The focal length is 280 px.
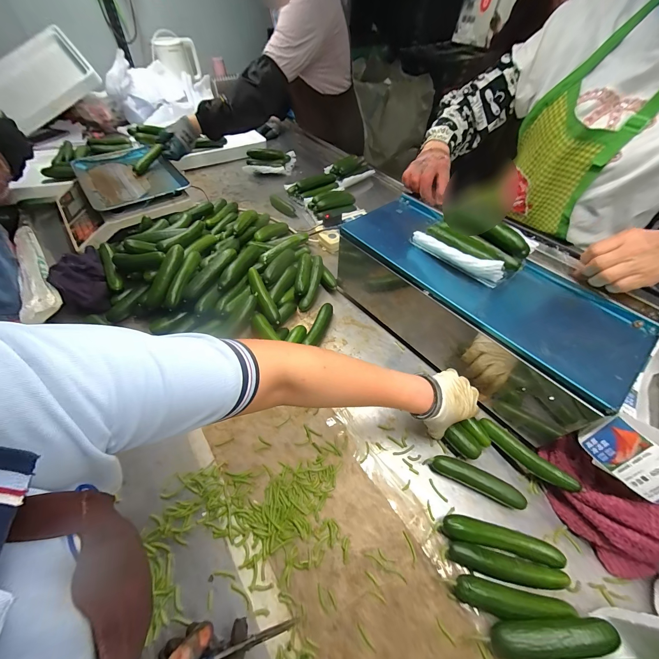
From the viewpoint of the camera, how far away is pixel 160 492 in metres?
0.41

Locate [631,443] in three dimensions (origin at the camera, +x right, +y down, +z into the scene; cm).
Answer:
(35.2, 13.3, 32.6)

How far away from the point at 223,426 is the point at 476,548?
40.5 centimetres

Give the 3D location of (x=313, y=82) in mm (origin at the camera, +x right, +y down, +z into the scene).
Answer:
(-53, -836, 948)

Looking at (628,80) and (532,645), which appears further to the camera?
(628,80)

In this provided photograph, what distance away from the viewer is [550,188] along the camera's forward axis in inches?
23.26

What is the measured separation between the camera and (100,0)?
1125mm

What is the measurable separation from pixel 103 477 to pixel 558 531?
1.821ft

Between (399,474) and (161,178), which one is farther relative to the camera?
(161,178)

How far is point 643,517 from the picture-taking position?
0.34 metres

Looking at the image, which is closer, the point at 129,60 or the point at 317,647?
the point at 317,647

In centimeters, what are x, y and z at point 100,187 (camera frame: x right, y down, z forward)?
(-62.9, -39.1, 76.8)

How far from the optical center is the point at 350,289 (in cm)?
64.9

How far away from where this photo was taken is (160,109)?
1.15m

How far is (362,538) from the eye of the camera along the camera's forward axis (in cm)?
38.3

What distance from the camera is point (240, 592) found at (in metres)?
0.35

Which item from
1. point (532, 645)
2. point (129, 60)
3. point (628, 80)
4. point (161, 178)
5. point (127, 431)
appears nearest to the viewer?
point (127, 431)

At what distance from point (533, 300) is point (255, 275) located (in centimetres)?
50.4

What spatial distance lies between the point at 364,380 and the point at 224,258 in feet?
1.30

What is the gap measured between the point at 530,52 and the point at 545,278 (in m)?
0.50

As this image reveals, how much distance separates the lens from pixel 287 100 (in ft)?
3.30

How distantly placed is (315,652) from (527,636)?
23.6cm

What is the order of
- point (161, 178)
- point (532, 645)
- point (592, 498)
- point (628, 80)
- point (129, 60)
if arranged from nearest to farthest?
point (532, 645)
point (592, 498)
point (628, 80)
point (161, 178)
point (129, 60)
